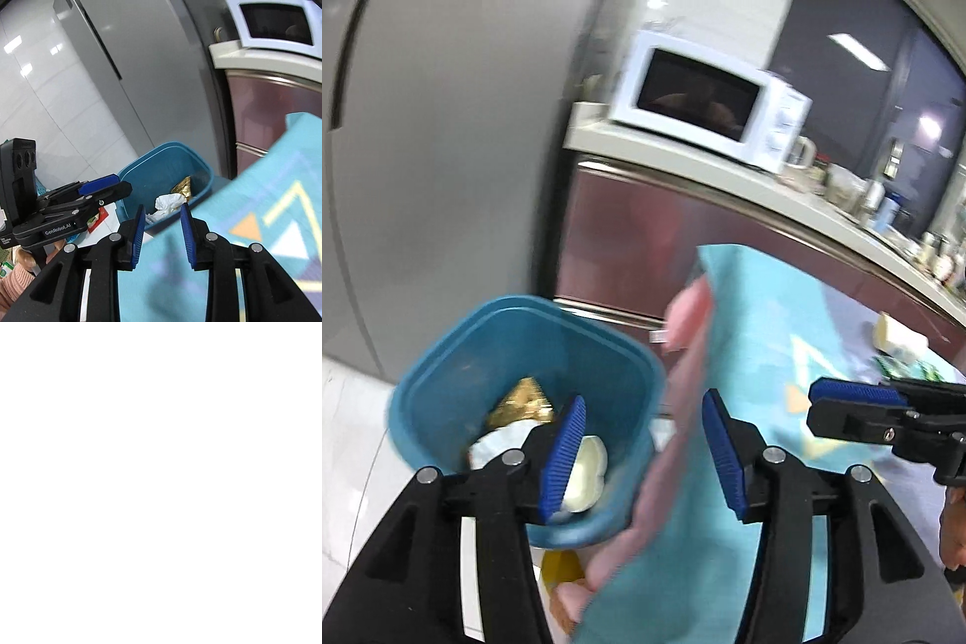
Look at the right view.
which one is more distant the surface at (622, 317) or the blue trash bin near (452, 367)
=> surface at (622, 317)
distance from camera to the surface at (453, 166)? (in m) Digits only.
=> 0.366
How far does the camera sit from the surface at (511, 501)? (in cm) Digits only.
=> 5.9
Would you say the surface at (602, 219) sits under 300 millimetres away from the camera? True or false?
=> false
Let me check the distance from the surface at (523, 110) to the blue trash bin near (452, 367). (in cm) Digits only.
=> 35.1
